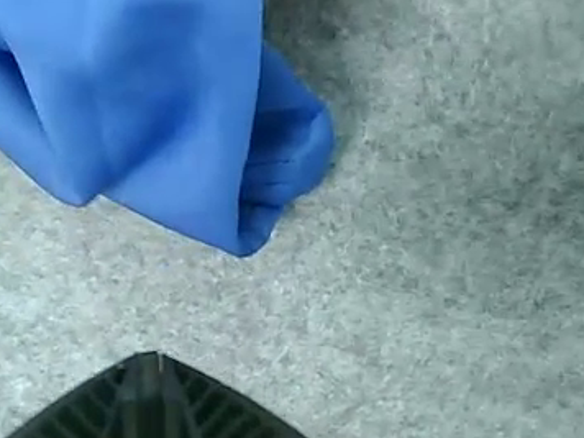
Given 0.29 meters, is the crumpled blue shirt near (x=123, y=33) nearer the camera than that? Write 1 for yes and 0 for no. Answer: 1
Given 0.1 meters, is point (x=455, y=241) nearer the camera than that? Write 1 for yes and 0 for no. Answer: 0
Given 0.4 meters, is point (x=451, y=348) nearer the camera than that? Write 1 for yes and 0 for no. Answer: 1
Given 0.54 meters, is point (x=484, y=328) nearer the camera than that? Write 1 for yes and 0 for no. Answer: 1
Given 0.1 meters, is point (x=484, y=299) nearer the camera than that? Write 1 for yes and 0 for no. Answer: 0
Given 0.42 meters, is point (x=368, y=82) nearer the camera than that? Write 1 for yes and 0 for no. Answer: 1
